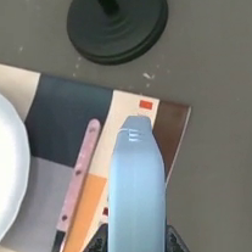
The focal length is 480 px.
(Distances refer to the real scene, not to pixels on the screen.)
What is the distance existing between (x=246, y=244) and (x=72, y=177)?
0.591ft

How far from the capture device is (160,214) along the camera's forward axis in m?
0.100

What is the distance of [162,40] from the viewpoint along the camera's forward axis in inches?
19.98

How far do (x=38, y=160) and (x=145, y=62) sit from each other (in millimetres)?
150

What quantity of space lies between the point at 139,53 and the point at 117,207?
41.5 cm

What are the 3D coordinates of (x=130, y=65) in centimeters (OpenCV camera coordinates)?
(0.6, -6.3, 50.9)

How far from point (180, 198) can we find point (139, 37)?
174 millimetres

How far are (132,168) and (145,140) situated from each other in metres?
0.015

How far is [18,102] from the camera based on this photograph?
1.748 ft

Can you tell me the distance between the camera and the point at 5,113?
49.0 centimetres

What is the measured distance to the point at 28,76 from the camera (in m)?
0.541

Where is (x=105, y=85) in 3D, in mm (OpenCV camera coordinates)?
(-21, -42, 510)

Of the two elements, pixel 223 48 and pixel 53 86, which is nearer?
pixel 223 48

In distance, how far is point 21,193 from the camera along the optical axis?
1.468 feet

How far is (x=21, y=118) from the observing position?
0.525 meters

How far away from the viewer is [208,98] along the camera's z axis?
468mm

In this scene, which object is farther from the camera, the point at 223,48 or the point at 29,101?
the point at 29,101

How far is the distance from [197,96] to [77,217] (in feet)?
0.547

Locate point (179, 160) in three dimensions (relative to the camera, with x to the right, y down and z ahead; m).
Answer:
(0.051, 0.033, 0.454)

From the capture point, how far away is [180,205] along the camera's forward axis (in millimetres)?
438
